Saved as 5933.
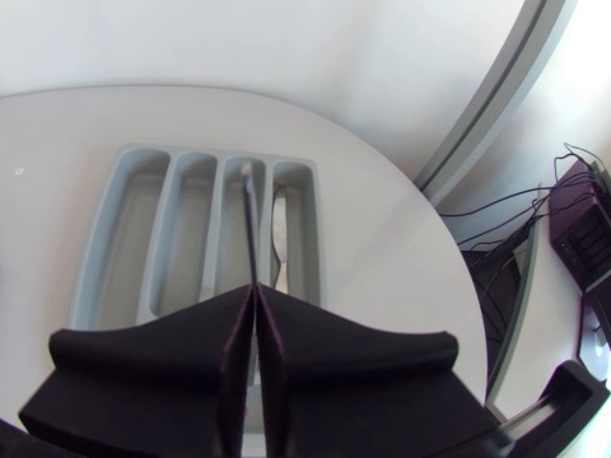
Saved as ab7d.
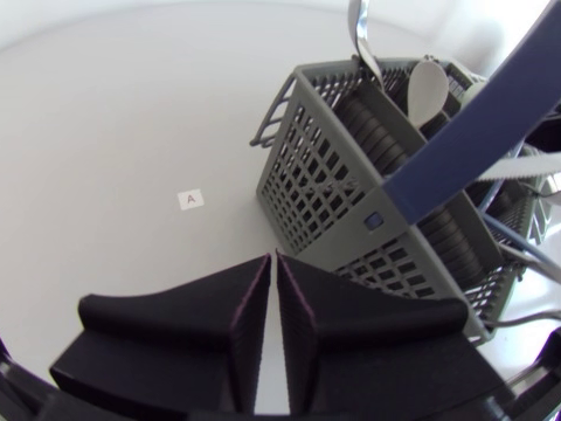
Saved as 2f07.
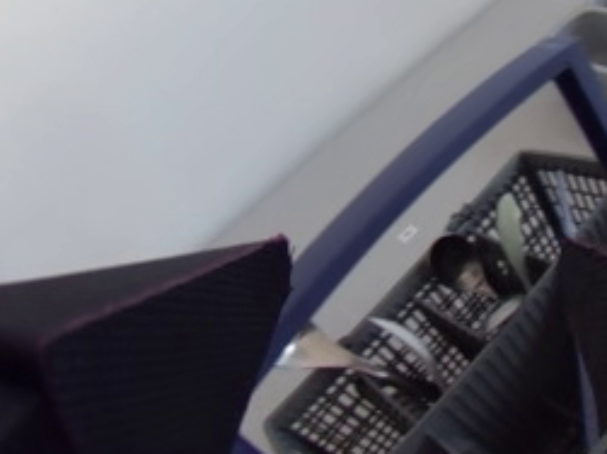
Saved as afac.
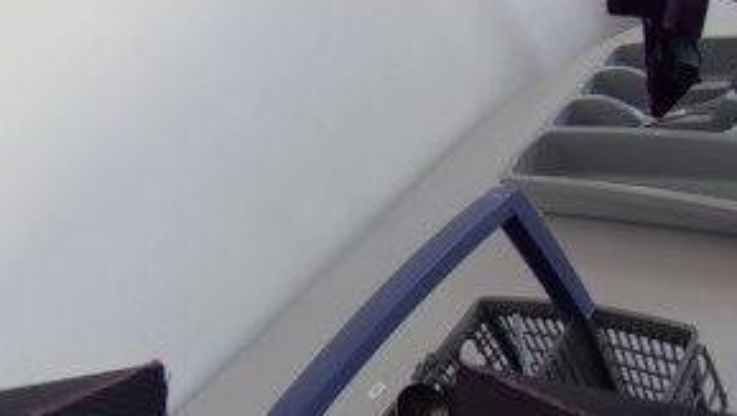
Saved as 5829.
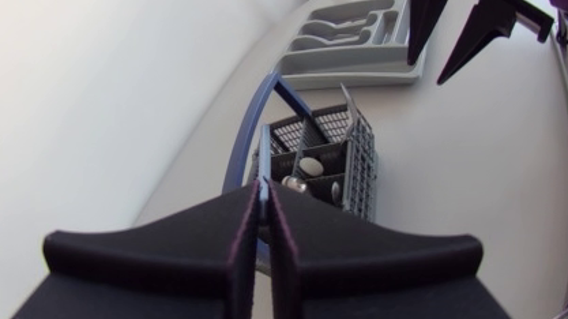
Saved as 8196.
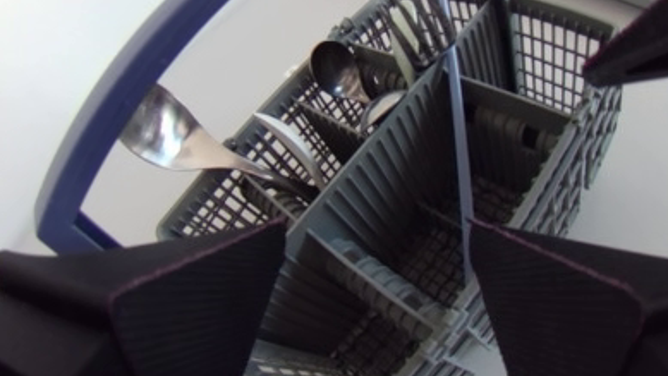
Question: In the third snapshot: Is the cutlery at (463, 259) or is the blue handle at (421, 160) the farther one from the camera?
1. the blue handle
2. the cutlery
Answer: 2. the cutlery

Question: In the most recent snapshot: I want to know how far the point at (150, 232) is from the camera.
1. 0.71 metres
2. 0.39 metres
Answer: 2. 0.39 metres

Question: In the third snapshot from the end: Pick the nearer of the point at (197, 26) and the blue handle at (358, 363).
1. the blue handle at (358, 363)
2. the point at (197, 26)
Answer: 1. the blue handle at (358, 363)

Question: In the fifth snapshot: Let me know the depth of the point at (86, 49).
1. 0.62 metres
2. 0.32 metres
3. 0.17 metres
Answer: 1. 0.62 metres

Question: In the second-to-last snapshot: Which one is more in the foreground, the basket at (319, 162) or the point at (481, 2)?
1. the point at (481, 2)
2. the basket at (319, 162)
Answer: 1. the point at (481, 2)

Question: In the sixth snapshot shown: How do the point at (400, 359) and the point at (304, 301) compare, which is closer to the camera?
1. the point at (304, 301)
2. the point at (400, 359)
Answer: 1. the point at (304, 301)

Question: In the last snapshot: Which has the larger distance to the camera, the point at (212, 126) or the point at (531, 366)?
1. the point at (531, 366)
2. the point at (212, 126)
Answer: 2. the point at (212, 126)

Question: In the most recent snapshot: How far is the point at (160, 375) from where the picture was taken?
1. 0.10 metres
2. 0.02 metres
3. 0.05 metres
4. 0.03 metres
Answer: 3. 0.05 metres

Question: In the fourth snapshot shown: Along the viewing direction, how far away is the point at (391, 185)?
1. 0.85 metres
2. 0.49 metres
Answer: 1. 0.85 metres

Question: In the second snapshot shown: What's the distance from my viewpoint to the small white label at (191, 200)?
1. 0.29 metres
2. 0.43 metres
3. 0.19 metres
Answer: 3. 0.19 metres

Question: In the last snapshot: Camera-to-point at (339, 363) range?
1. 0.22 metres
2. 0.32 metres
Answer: 1. 0.22 metres

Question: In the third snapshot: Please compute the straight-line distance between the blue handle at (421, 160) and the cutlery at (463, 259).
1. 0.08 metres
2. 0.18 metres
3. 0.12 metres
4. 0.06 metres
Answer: 3. 0.12 metres

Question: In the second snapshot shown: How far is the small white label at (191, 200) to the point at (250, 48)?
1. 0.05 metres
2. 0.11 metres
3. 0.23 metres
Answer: 3. 0.23 metres

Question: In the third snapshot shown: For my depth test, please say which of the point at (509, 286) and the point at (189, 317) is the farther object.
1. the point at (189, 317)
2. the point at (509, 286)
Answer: 2. the point at (509, 286)

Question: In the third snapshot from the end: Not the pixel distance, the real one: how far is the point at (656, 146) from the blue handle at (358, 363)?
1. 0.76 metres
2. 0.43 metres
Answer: 2. 0.43 metres

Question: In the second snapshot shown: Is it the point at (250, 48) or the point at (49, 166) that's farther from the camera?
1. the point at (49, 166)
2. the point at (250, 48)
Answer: 2. the point at (250, 48)

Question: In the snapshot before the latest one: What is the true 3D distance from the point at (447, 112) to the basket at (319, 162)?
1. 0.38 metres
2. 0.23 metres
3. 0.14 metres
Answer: 2. 0.23 metres

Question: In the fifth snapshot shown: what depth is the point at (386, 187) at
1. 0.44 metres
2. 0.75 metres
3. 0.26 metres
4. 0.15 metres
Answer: 1. 0.44 metres

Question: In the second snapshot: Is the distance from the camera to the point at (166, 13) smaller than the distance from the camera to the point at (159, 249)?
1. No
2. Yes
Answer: 1. No

